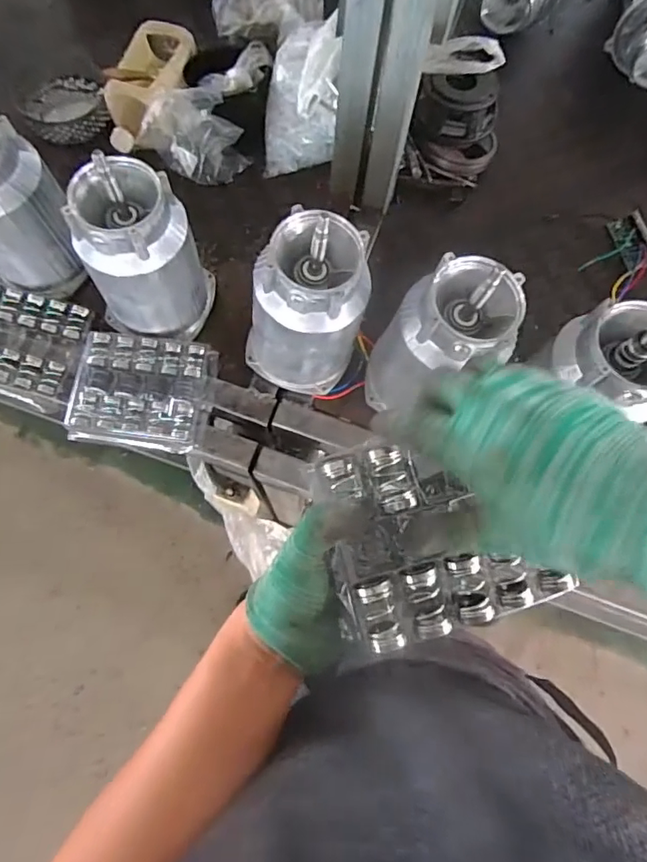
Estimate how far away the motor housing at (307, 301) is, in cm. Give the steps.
Edge pixels: (333, 212), (280, 387)
True span ≈ 20.4 cm
Span in the image = √((333 − 280)² + (387 − 212)²) = 183 px
Focal length ≈ 510 px
Depth = focal length × true span ÷ span in the image = 510 × 20.4 ÷ 183 = 56.9 cm
